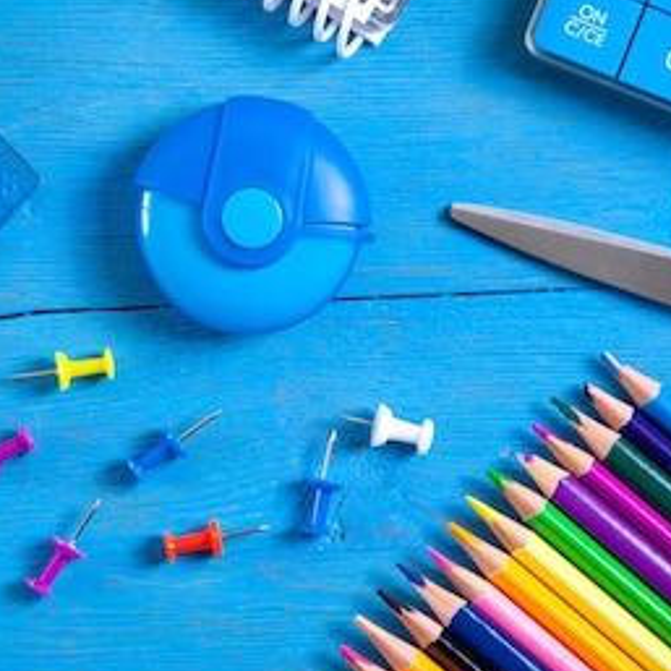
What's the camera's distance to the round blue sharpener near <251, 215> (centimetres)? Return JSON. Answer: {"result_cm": 45.2}
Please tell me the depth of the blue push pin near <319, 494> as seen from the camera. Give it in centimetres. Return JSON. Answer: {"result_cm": 46.5}
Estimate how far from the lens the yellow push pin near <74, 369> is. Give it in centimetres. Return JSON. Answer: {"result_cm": 46.4}
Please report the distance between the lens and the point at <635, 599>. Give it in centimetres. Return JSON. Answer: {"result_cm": 45.9}
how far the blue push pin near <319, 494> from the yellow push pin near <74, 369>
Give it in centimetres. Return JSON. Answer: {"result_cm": 5.9}
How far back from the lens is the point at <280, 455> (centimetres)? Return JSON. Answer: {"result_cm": 47.0}
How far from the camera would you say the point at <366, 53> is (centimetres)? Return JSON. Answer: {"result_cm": 47.2}
